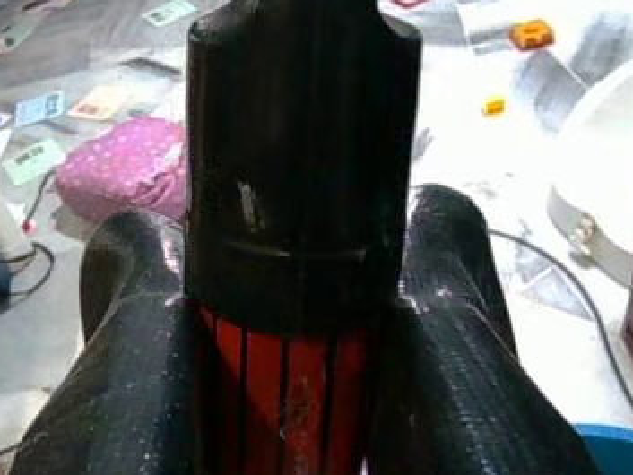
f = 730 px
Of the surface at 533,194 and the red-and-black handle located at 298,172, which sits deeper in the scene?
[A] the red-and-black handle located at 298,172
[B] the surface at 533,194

[B]

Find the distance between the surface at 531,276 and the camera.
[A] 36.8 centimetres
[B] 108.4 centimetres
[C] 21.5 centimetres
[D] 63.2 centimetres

[B]

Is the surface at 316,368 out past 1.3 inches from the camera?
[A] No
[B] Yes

[B]

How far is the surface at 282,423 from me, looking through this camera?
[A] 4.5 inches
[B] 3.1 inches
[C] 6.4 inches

[B]

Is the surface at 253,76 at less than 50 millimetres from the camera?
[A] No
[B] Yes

[A]

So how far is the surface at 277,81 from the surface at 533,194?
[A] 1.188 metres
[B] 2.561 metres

[A]

